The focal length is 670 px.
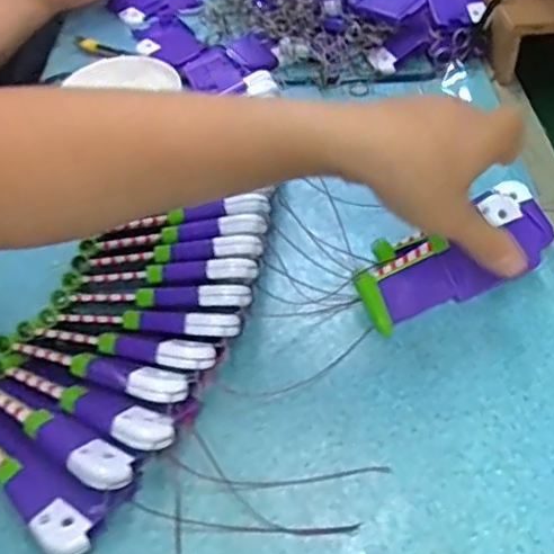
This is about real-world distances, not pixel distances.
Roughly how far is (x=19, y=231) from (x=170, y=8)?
47.2 centimetres

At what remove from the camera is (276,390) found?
1.340ft

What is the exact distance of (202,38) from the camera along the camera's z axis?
66.2 centimetres

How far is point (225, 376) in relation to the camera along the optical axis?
0.42 metres

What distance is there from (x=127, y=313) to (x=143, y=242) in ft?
0.18

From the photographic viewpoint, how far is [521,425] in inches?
15.15

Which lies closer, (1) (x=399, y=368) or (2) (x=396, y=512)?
(2) (x=396, y=512)

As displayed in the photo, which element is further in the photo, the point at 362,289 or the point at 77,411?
the point at 362,289

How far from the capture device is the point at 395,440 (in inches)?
15.10

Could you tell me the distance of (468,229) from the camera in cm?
36.0

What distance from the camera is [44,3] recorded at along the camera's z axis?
0.67 m

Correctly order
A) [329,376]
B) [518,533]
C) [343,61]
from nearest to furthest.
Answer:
[518,533] → [329,376] → [343,61]

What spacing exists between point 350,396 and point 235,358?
0.07 metres

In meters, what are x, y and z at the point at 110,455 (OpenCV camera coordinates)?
(-0.083, 0.088, 0.355)

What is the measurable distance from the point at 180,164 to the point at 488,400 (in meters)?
0.22

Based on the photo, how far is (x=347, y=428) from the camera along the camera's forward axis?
1.282 ft

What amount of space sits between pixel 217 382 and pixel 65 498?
0.340 feet

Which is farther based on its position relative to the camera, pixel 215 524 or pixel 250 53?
pixel 250 53

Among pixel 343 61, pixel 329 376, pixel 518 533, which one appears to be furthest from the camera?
pixel 343 61

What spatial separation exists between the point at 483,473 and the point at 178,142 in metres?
0.23

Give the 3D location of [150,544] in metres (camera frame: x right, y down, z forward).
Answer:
(-0.063, 0.132, 0.358)

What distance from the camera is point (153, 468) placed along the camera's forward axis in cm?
38.1

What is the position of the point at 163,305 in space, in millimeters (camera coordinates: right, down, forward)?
(-67, 16, 406)
